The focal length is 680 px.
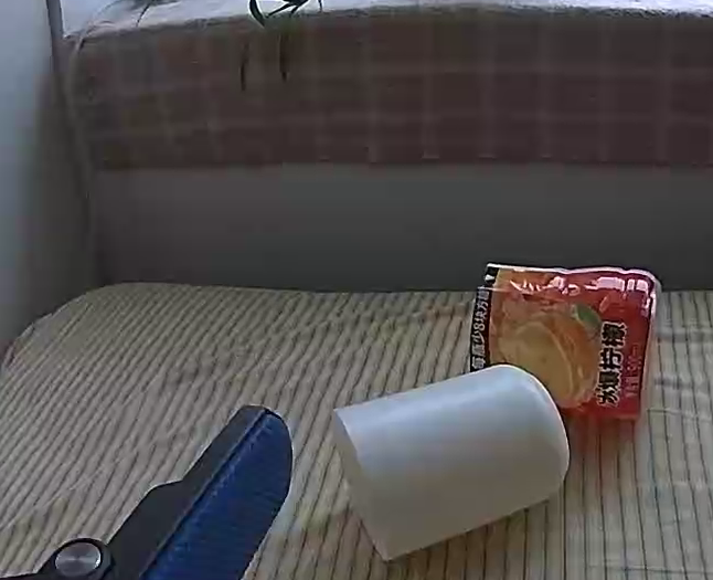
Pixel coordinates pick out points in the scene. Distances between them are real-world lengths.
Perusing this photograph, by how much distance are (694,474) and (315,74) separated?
1.369ft

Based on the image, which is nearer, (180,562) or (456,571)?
(180,562)

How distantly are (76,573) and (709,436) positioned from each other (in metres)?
0.35

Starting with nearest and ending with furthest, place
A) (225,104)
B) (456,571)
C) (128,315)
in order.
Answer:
(456,571)
(128,315)
(225,104)

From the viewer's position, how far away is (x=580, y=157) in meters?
0.53

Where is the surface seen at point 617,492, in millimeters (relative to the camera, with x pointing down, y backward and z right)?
(107, -321, 128)

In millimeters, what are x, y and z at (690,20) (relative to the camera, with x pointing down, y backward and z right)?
(-212, -453, 252)

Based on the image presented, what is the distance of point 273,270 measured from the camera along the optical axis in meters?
0.65

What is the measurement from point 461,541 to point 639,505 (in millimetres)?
92

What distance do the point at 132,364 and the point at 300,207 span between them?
0.22 metres

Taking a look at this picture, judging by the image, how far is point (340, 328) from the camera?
18.97 inches

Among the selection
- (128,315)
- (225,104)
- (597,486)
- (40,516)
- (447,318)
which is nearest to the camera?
(597,486)

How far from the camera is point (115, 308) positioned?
1.782ft

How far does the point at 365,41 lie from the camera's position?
0.53 meters

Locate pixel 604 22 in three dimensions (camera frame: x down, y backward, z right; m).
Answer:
(-0.208, -0.473, 0.185)

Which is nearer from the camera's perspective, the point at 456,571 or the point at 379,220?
the point at 456,571

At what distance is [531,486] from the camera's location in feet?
0.97

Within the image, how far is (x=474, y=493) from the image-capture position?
28.7 cm

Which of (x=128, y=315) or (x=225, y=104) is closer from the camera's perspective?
(x=128, y=315)

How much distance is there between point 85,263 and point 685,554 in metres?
0.61

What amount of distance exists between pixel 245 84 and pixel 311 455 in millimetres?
330

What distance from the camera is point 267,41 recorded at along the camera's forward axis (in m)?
0.54

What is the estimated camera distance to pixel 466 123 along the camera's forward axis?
21.25 inches
